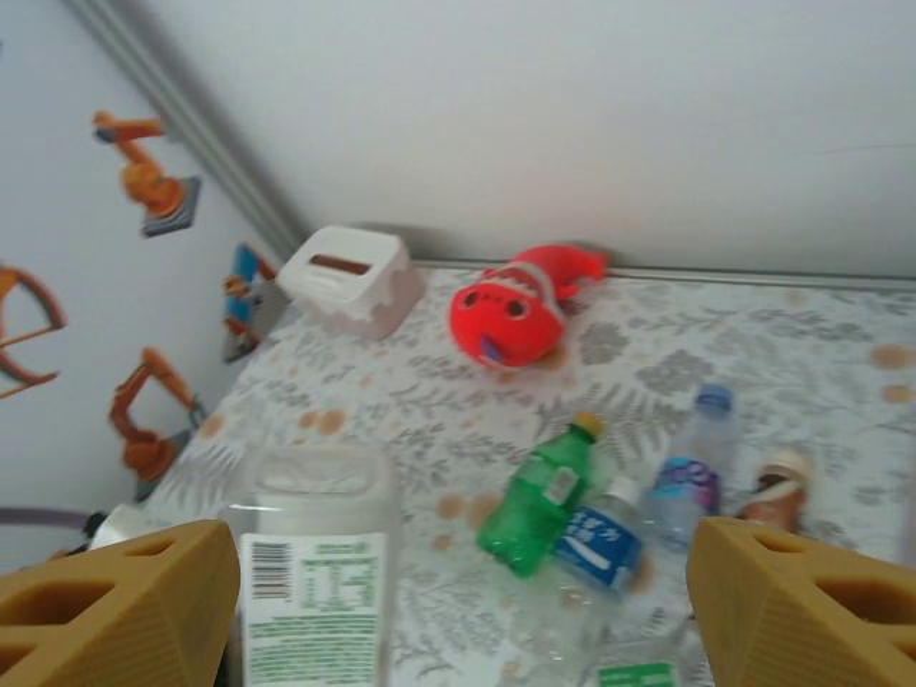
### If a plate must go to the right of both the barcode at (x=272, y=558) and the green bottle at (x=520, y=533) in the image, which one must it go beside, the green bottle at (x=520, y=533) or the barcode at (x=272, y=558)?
The green bottle.

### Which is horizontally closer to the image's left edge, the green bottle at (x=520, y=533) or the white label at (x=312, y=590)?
The white label.

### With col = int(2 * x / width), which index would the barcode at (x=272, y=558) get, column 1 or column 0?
Column 0.

